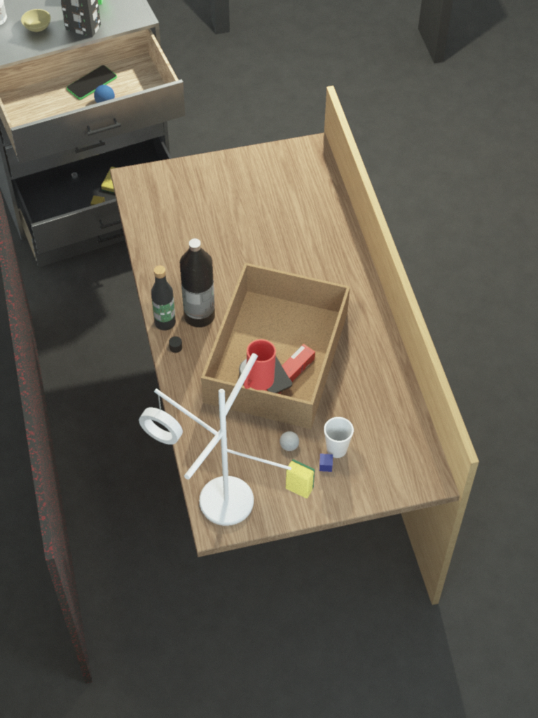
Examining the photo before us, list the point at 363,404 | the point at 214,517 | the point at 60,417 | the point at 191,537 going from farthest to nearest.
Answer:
the point at 60,417 > the point at 191,537 > the point at 363,404 > the point at 214,517

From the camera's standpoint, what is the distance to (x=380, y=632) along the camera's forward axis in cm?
366.2

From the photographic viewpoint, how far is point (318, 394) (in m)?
3.261

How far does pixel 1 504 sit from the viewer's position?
153.43 inches

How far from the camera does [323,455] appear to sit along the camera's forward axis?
3204mm

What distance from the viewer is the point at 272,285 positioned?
3491 millimetres

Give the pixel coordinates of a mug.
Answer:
(260,365)

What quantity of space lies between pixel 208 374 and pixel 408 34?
8.015 ft

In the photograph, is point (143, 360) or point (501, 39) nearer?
point (143, 360)

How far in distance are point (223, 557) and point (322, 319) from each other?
0.831 m

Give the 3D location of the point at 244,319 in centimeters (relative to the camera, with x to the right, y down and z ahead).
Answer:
(-7.0, -11.1, 348.8)

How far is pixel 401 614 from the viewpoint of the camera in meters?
3.695

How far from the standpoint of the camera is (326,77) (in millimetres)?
5005

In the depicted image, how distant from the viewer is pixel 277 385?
330.4 cm

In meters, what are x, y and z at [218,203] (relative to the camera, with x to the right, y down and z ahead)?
(-0.152, -0.465, 3.738)

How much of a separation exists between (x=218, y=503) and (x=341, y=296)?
69.6 cm

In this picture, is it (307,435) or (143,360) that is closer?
(307,435)

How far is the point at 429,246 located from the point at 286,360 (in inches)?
50.62
